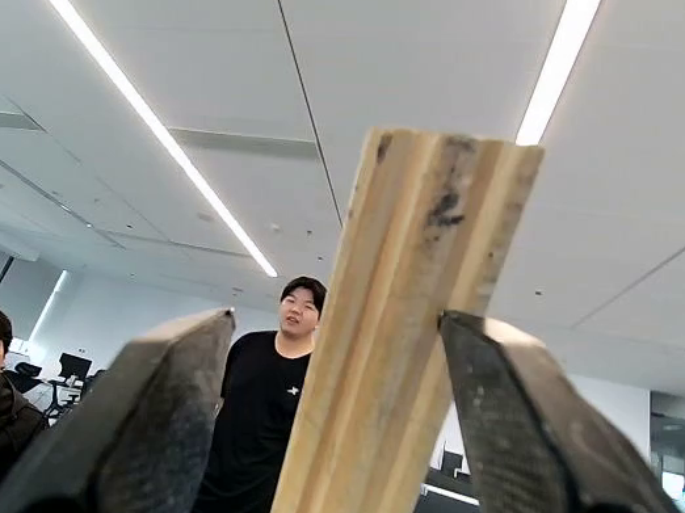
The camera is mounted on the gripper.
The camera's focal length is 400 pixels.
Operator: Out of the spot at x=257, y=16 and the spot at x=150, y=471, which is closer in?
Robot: The spot at x=150, y=471
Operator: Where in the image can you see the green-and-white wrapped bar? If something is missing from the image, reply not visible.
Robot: not visible
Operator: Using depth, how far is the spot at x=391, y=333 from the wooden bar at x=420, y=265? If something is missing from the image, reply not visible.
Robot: About 1.9 centimetres
